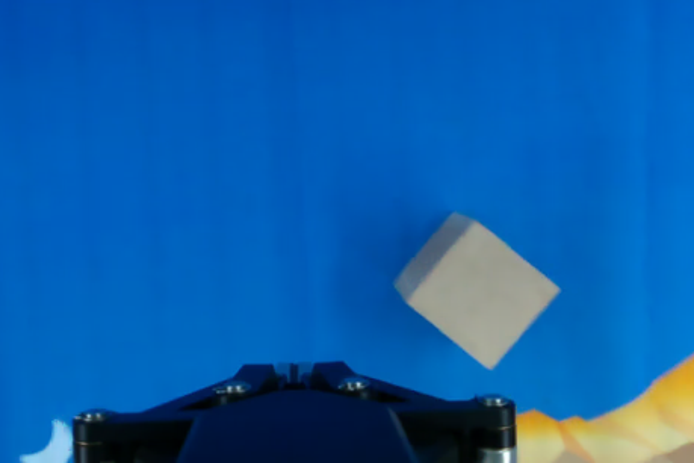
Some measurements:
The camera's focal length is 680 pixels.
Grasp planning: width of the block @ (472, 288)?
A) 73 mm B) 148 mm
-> A
